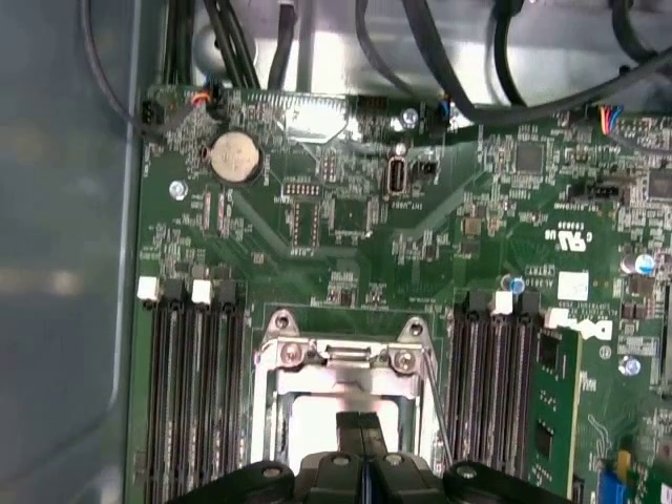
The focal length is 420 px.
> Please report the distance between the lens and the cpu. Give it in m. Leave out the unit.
0.166
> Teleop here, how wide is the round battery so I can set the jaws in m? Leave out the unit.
0.020
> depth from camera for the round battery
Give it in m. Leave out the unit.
0.167
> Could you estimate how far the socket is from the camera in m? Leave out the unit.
0.168
